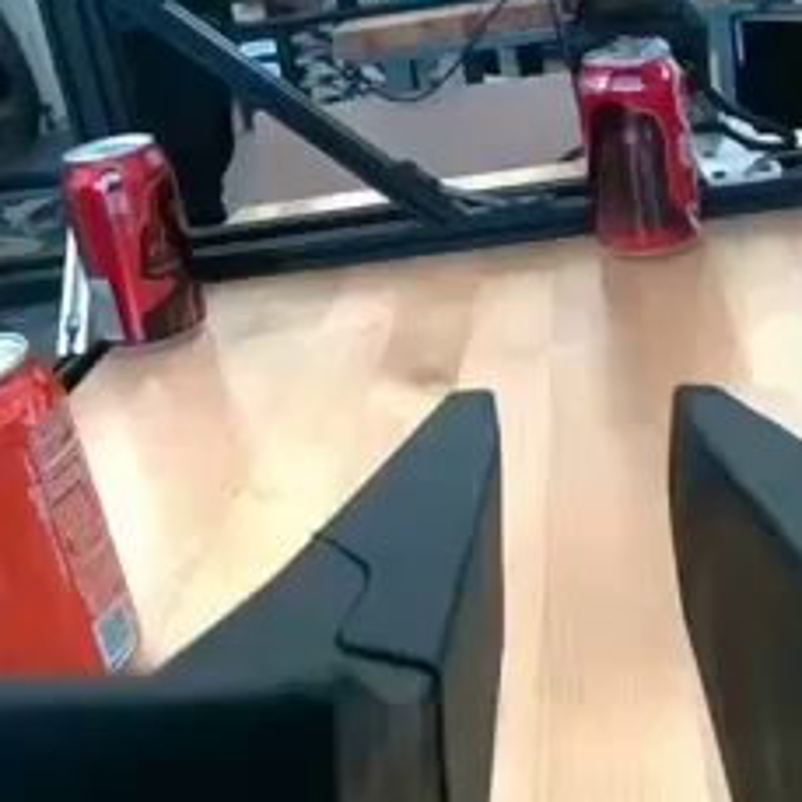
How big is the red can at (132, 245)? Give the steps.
Real size ≈ 12.2 cm
Edges: (107, 142), (156, 339)
Apparent size = √((156 - 107)² + (339 - 142)²) = 203 px
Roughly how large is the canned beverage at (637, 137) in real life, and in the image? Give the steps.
Real size ≈ 12.7 cm
Edges: (625, 39), (652, 251)
Apparent size = √((652 - 625)² + (251 - 39)²) = 214 px
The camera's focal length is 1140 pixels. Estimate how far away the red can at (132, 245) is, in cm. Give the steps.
Distance = focal length · real size / apparent size = 1140 · 12.2 / 203 = 68.5 cm
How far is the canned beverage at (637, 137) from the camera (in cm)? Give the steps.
Distance = focal length · real size / apparent size = 1140 · 12.7 / 214 = 67.7 cm
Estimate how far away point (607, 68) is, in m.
0.664
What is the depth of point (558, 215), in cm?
76.8
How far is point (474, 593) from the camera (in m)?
0.076
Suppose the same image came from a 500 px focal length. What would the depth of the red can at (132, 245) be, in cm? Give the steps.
Distance = focal length · real size / apparent size = 500 · 12.2 / 203 = 30.0 cm
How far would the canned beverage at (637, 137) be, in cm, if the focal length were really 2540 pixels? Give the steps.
Distance = focal length · real size / apparent size = 2540 · 12.7 / 214 = 150.7 cm
